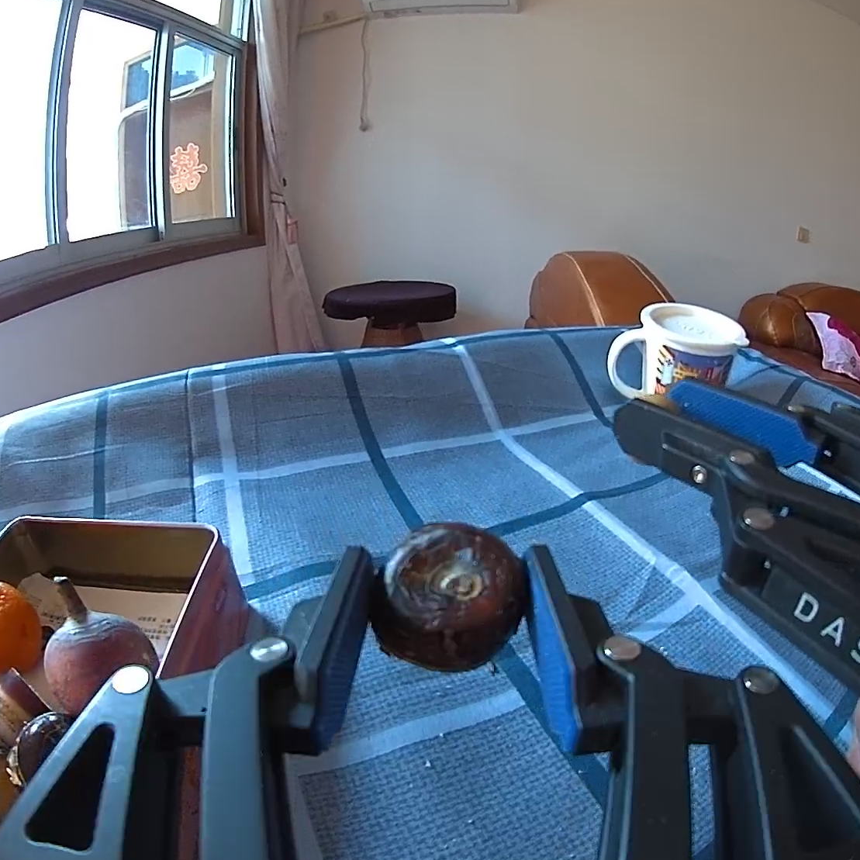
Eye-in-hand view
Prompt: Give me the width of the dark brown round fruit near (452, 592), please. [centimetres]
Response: Approximately 3.4 cm.

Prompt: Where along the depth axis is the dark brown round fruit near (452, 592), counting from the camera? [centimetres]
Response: Approximately 10.4 cm.

